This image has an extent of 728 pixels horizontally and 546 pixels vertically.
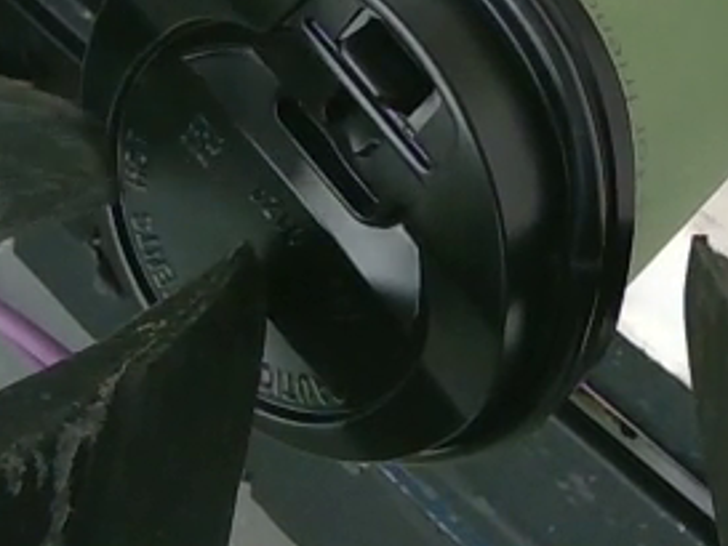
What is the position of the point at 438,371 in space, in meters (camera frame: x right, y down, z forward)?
(0.010, 0.012, 0.134)

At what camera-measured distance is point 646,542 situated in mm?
286

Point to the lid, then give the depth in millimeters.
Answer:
(356, 193), 133 millimeters

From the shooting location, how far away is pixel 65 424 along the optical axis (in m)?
0.094

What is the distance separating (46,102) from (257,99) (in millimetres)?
29

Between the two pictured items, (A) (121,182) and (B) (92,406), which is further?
(A) (121,182)

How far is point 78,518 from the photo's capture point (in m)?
0.093

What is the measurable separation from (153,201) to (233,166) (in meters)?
0.020

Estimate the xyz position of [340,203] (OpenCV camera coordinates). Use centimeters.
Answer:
(-0.3, -0.9, 13.5)

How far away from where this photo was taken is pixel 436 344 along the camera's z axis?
13.3cm

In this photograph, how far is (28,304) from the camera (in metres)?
0.459

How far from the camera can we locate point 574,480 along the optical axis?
29.7 centimetres

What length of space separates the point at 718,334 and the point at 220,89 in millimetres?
72

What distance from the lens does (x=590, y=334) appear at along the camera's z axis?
13.5 centimetres

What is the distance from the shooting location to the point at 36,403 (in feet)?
0.327

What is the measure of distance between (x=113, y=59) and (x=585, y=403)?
17.9 centimetres

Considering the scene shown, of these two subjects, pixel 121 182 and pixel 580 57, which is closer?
pixel 580 57

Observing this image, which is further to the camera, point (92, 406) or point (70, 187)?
point (70, 187)
